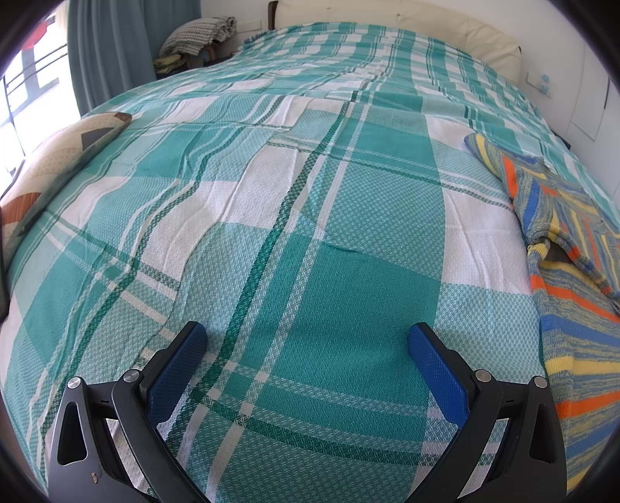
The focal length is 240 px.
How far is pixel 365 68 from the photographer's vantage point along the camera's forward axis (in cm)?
57.3

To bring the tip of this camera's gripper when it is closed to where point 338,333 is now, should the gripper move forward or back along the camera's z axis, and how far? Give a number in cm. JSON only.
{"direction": "back", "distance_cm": 4.1}

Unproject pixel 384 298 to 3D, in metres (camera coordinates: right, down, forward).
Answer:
(0.034, 0.018, 0.099)

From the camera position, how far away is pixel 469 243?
118 mm

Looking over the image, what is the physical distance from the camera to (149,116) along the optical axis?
0.892 feet

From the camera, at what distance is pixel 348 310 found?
9.6 centimetres

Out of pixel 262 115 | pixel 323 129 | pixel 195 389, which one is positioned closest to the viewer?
pixel 195 389

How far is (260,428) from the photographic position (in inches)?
2.63

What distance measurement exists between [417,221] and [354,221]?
3.8 cm

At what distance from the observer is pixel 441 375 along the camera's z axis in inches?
2.56

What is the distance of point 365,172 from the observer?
154mm

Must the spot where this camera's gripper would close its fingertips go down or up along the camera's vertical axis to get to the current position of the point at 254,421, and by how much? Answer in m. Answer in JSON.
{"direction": "down", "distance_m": 0.024}

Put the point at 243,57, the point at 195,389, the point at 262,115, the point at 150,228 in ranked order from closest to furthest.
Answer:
the point at 195,389, the point at 150,228, the point at 262,115, the point at 243,57

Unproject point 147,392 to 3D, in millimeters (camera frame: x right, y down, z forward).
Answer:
(-48, 41, 51)

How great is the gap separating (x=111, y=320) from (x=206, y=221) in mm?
77

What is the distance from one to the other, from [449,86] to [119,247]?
3.164 feet

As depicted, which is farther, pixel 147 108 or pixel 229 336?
pixel 147 108

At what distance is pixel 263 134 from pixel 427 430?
227mm

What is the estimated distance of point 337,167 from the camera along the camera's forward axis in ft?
0.51

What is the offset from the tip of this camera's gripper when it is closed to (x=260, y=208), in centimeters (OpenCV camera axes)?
(-2.6, -6.2, 0.2)

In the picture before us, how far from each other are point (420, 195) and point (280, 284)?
0.353 ft

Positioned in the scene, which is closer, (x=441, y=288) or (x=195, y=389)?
(x=195, y=389)

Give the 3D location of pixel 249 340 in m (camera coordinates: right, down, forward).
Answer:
(-0.022, 0.033, 0.087)

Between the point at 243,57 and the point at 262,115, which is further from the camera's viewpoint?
the point at 243,57

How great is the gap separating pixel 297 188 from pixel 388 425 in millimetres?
132

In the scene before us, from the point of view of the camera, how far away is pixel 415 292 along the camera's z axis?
0.329ft

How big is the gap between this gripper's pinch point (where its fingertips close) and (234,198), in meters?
0.08
